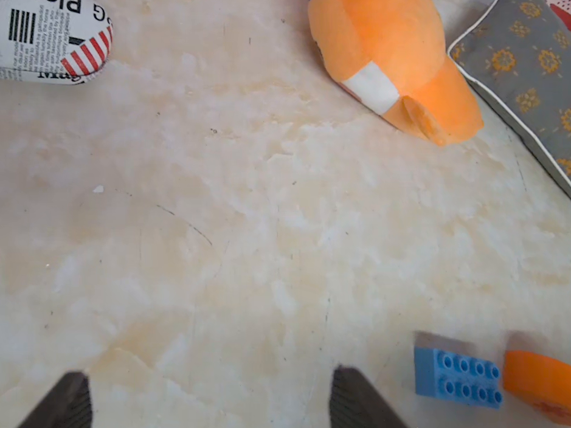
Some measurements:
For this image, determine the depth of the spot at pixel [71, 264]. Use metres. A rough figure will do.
about 0.24 m
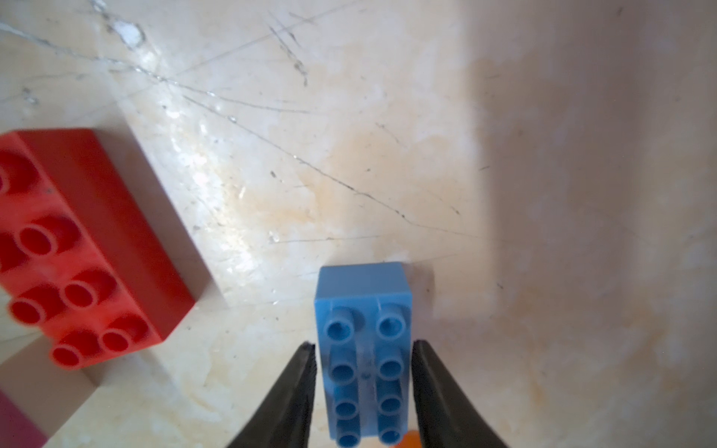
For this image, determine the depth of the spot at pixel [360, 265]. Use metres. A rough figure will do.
about 0.10 m
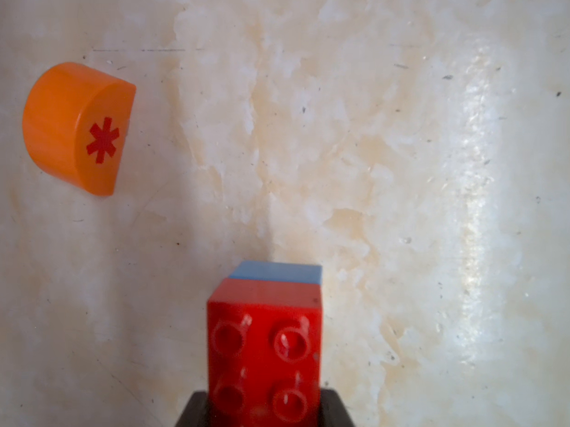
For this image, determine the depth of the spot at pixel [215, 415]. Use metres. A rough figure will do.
about 0.08 m
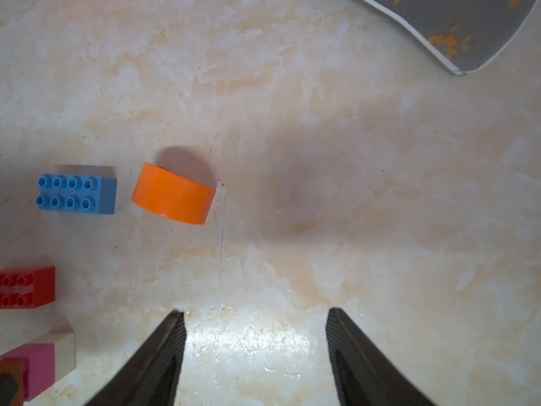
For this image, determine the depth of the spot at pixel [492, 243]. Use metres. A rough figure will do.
about 0.19 m
